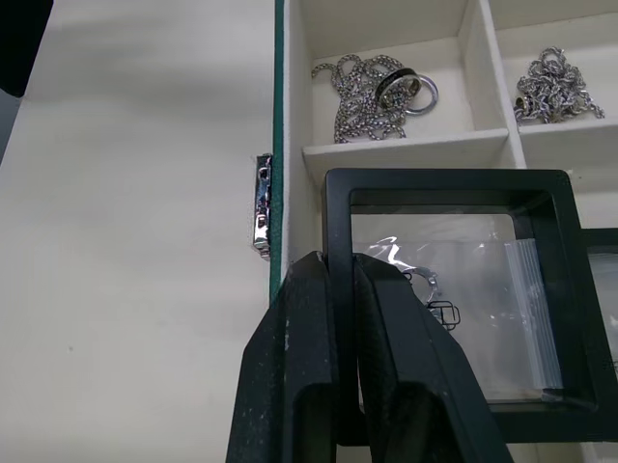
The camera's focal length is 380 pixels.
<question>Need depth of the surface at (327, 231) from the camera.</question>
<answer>10.0 cm</answer>
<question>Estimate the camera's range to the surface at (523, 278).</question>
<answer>10.5 cm</answer>
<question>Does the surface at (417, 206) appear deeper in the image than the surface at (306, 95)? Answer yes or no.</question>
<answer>no</answer>
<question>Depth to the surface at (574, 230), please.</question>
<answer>9.9 cm</answer>
